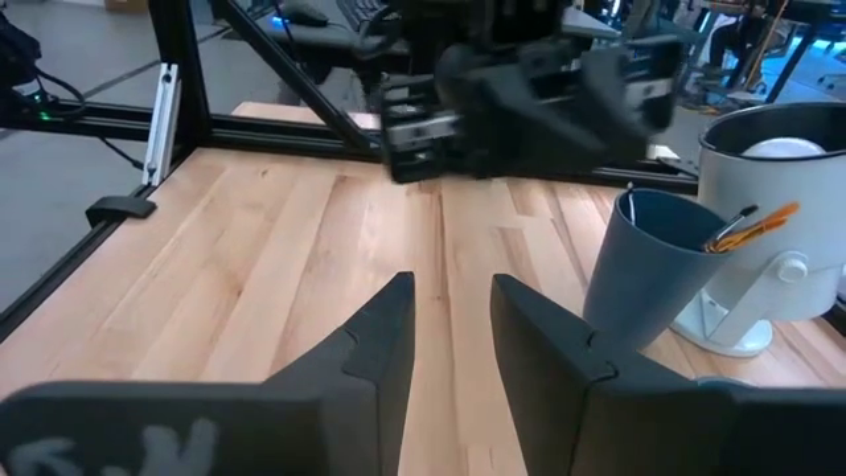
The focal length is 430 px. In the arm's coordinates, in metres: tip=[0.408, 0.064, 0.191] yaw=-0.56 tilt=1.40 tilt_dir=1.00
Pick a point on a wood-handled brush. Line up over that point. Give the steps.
Wood-handled brush: pixel (771, 220)
Spot straight below the gripper: below the picture
Offset right in the picture ≈ 0.231 m
Offset up in the picture ≈ 0.171 m
Picture right, in the arm's axes = (cos(yaw), sin(yaw)) = (cos(-0.56), sin(-0.56)) = (0.847, -0.531)
Picture up, in the arm's axes = (-sin(yaw), cos(yaw)) = (0.531, 0.847)
Move = offset right × picture right + offset up × picture up = 0.231 × (0.847, -0.531) + 0.171 × (0.531, 0.847) = (0.286, 0.022) m
Goal = tip + move = (0.408, 0.064) + (0.286, 0.022) = (0.694, 0.086) m
Length of the move = √(0.286² + 0.022²) = 0.287 m
Lined up to begin with (within 0.02 m)? 0.287 ≥ 0.02, so no
